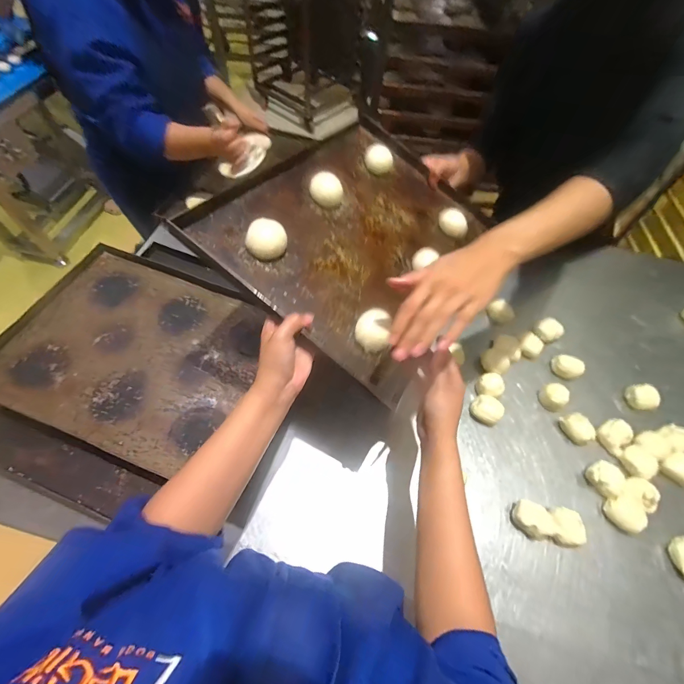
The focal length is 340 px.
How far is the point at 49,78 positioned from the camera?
5.992ft

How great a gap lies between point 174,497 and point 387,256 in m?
0.475

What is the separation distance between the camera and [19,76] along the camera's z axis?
1742 millimetres

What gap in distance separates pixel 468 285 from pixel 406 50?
1.156m

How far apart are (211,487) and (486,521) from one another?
48.7cm

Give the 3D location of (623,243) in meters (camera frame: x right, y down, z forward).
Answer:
(1.800, -0.628, 2.165)

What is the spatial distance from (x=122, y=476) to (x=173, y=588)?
0.407 metres

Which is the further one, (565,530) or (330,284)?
(565,530)

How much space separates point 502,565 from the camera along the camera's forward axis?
571 millimetres

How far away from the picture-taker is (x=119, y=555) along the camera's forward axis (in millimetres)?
288

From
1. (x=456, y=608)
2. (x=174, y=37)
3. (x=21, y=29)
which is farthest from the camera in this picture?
(x=21, y=29)

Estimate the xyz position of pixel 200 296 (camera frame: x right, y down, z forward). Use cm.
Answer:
(-32.1, -10.2, 76.4)

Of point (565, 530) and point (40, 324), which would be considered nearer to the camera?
point (565, 530)

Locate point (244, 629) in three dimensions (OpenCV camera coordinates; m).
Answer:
(-0.064, 0.190, 0.223)

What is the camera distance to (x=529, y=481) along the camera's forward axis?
0.658 meters

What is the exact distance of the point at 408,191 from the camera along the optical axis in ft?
2.352

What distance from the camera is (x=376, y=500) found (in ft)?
2.018

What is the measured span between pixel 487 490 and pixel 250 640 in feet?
1.751

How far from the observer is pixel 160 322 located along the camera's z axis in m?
0.713

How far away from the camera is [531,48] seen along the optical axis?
771 mm

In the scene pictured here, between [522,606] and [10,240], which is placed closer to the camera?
[522,606]

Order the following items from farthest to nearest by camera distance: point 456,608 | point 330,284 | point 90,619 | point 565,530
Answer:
point 565,530, point 330,284, point 456,608, point 90,619

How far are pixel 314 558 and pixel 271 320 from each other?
415 mm
